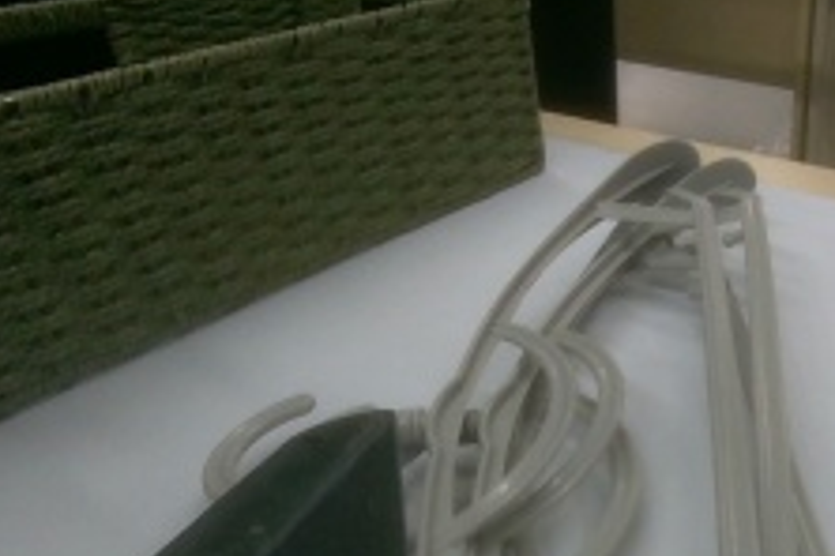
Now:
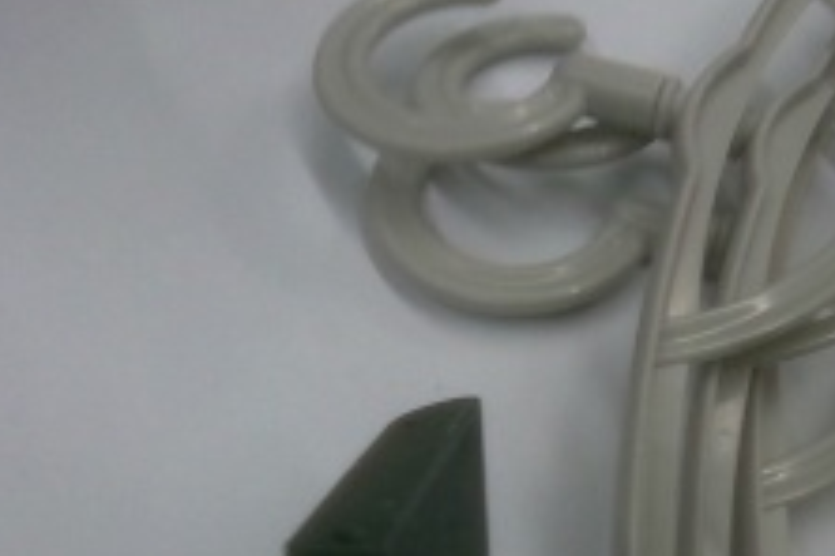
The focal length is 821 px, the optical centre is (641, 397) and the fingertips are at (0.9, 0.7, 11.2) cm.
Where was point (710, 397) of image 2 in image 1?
out of view
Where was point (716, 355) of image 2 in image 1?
[475, 530]
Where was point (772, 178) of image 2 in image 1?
[497, 435]
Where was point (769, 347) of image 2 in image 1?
[515, 516]
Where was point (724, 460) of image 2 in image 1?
out of view
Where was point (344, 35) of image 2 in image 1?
[216, 458]
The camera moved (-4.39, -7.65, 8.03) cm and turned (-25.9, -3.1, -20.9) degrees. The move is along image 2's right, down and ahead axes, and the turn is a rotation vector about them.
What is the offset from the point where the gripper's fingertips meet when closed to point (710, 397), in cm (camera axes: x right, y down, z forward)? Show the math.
Match in image 1: out of view, so can't triangulate
Depth ≈ 15.4 cm
Right of the camera = (x - centre x) × depth / focal length = (710 - 641) × 15.4 / 821 = 1.3 cm
Down from the camera = (y - centre y) × depth / focal length = (397 - 397) × 15.4 / 821 = 0.0 cm
From the fingertips = (right, down, depth) - fingertips = (1.3, 0.0, 15.4) - (0.9, 0.7, 11.2) = (0.4, -0.7, 4.2) cm
Between the fingers? no
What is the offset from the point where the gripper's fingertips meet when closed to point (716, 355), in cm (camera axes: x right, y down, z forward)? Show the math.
Match in image 1: (475, 530)
Lens distortion: small
Corrected for the turn = (475, 530) rotated by (25.9, 3.1, 20.9) degrees = (546, 96)
Disparity in y = 96 - 355 = -259 px
Pixels from centre = 96 - 397 = -301 px
Depth = (focal length × move down - pixels from centre × move ahead) / disparity = (821 × (-7.65) - (-301) × 8.03) / (-259) = (-6280.65 - (-2417.03)) / (-259) = -3863.62 / (-259) = 14.9 cm
Right of the camera = (x - centre x) × depth / focal length = (716 - 641) × 14.9 / 821 = 1.4 cm
Down from the camera = (y - centre y) × depth / focal length = (355 - 397) × 14.9 / 821 = -0.8 cm
From the fingertips = (right, down, depth) - fingertips = (1.4, -0.8, 14.9) - (0.9, 0.7, 11.2) = (0.5, -1.5, 3.7) cm
Between the fingers? no
